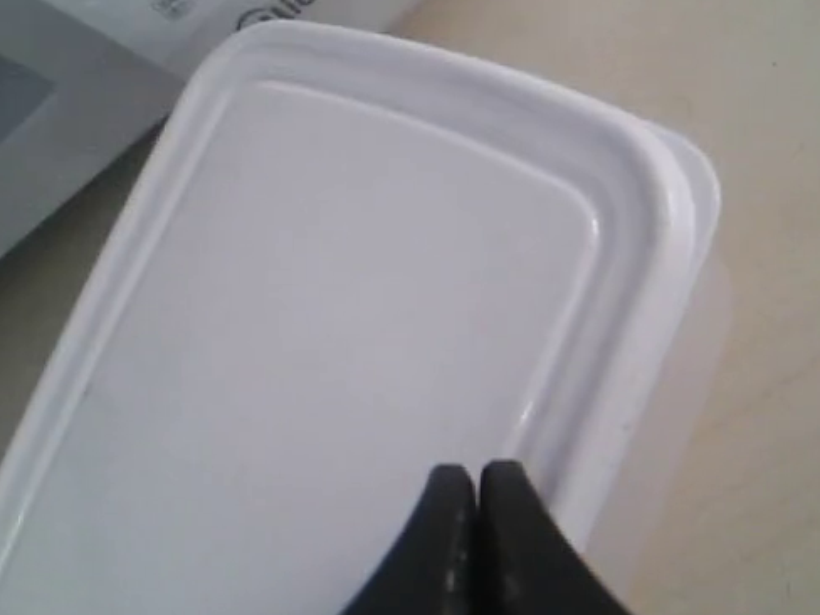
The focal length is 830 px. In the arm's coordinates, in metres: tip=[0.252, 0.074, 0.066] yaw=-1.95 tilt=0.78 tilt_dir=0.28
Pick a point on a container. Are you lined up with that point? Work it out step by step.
Container: at (392, 257)
Where the gripper would land if it went straight down: (641, 517)
Offset right in the picture ~ -0.029 m
Offset up in the picture ~ 0.049 m
Picture right, in the arm's axes = (cos(yaw), sin(yaw)) = (cos(-1.95), sin(-1.95)) = (-0.370, -0.929)
Picture up, in the arm's axes = (-sin(yaw), cos(yaw)) = (0.929, -0.370)
Move = offset right * picture right + offset up * picture up = -0.029 * (-0.370, -0.929) + 0.049 * (0.929, -0.370) = (0.056, 0.009) m
Target = tip + move = (0.252, 0.074) + (0.056, 0.009) = (0.308, 0.083) m
Length of the move = sqrt(0.056**2 + 0.009**2) = 0.057 m
Lined up (within 0.02 m)? 0.057 >= 0.02, so no
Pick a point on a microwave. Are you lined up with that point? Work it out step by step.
Microwave: at (123, 17)
Where the gripper would land if it went straight down: (641, 517)
Offset right in the picture ~ -0.096 m
Offset up in the picture ~ 0.110 m
Picture right, in the arm's axes = (cos(yaw), sin(yaw)) = (cos(-1.95), sin(-1.95)) = (-0.370, -0.929)
Picture up, in the arm's axes = (-sin(yaw), cos(yaw)) = (0.929, -0.370)
Move = offset right * picture right + offset up * picture up = -0.096 * (-0.370, -0.929) + 0.110 * (0.929, -0.370) = (0.138, 0.048) m
Target = tip + move = (0.252, 0.074) + (0.138, 0.048) = (0.390, 0.122) m
Length of the move = sqrt(0.138**2 + 0.048**2) = 0.146 m
Lined up (within 0.02 m)? 0.146 >= 0.02, so no
